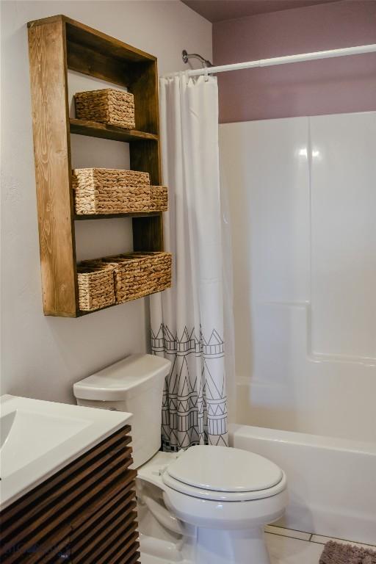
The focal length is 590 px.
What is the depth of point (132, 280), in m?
2.27
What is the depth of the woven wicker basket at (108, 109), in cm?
209.4
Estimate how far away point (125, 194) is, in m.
2.02
